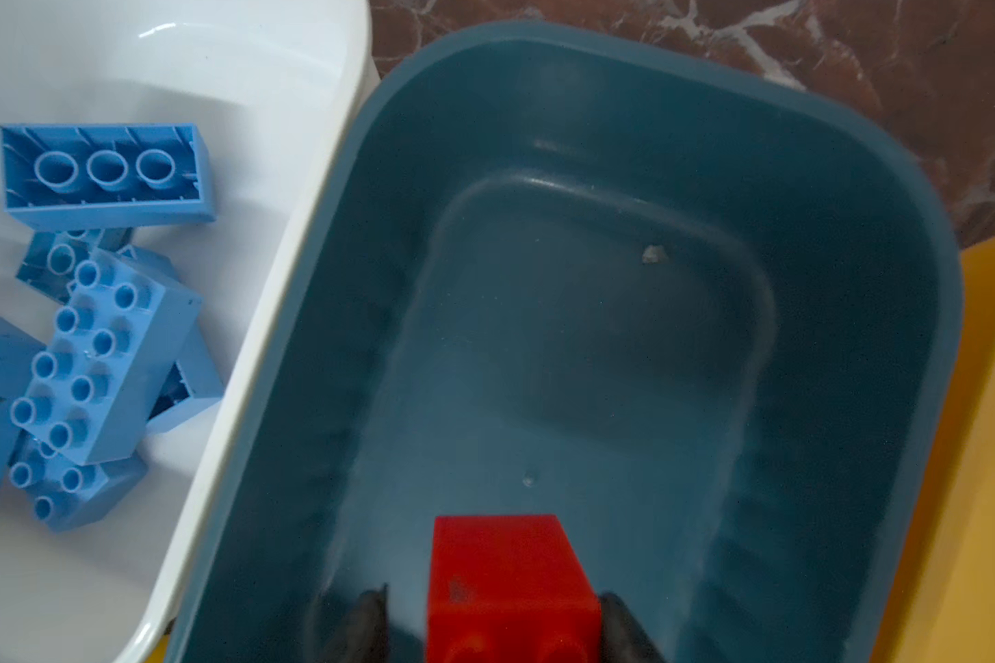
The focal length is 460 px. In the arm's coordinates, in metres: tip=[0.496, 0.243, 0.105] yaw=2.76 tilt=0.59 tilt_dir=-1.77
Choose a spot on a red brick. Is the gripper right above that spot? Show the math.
Red brick: pixel (504, 553)
Going straight down, the gripper lands at: (486, 612)
Offset right in the picture ≈ 0.004 m
Offset up in the picture ≈ 0.011 m
Picture right, in the arm's axes = (cos(yaw), sin(yaw)) = (cos(2.76), sin(2.76)) = (-0.928, 0.372)
Picture up, in the arm's axes = (-sin(yaw), cos(yaw)) = (-0.372, -0.928)
Move = offset right * picture right + offset up * picture up = 0.004 * (-0.928, 0.372) + 0.011 * (-0.372, -0.928) = (-0.008, -0.009) m
Target = tip + move = (0.496, 0.243) + (-0.008, -0.009) = (0.488, 0.234) m
Distance to move = sqrt((-0.008)^2 + (-0.009)^2) = 0.012 m
Lined up (within 0.02 m)? 0.012 < 0.02, so yes
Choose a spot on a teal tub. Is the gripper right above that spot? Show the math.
Teal tub: pixel (839, 148)
Going straight down, the gripper lands at: (486, 612)
Offset right in the picture ≈ 0.090 m
Offset up in the picture ≈ 0.102 m
Picture right, in the arm's axes = (cos(yaw), sin(yaw)) = (cos(2.76), sin(2.76)) = (-0.928, 0.372)
Picture up, in the arm's axes = (-sin(yaw), cos(yaw)) = (-0.372, -0.928)
Move = offset right * picture right + offset up * picture up = 0.090 * (-0.928, 0.372) + 0.102 * (-0.372, -0.928) = (-0.121, -0.061) m
Target = tip + move = (0.496, 0.243) + (-0.121, -0.061) = (0.375, 0.182) m
Distance to move = sqrt((-0.121)^2 + (-0.061)^2) = 0.136 m
Lined up (within 0.02 m)? 0.136 >= 0.02, so no
